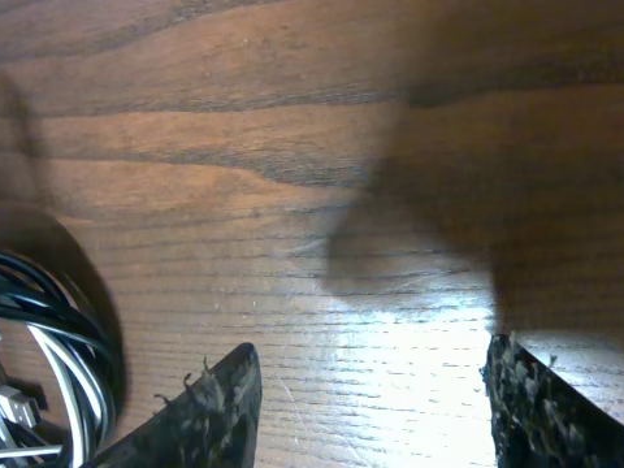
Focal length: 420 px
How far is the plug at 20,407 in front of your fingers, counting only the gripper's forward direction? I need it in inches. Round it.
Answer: approx. 2 inches
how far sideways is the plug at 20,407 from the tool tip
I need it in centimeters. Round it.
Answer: 15 centimeters to the left
